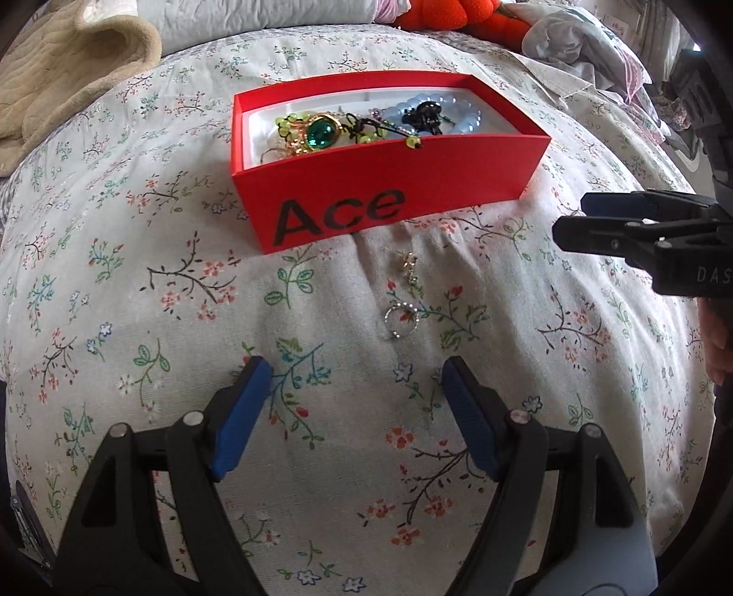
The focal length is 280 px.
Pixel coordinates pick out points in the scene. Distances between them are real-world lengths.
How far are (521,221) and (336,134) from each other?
4.92 inches

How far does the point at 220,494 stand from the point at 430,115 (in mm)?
212

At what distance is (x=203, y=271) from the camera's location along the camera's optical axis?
13.4 cm

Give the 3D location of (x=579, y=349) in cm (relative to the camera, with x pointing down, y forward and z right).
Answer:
(3.3, 11.4, 12.2)

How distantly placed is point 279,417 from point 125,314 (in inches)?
3.91

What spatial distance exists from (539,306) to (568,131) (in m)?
0.33

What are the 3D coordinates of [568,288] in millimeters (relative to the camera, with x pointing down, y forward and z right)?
(0, 136, 131)

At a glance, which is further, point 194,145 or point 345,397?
point 194,145

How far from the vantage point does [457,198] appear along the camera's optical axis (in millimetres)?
153

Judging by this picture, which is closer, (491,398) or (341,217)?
(491,398)

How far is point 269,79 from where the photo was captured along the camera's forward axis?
0.27 meters

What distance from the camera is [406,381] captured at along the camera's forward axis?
11.6 centimetres

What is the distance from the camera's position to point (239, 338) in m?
0.12

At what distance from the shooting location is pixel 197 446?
0.194 feet

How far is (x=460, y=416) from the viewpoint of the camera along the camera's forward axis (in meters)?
0.09

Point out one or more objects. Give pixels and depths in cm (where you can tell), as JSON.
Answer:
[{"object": "floral bedspread", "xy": [137, 284], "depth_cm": 12.3}, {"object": "red cardboard box", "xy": [390, 183], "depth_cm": 12.8}, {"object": "small beaded silver ring", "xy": [402, 321]}]

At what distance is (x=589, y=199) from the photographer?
14.2 centimetres

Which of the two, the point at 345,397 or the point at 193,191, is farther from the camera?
the point at 193,191
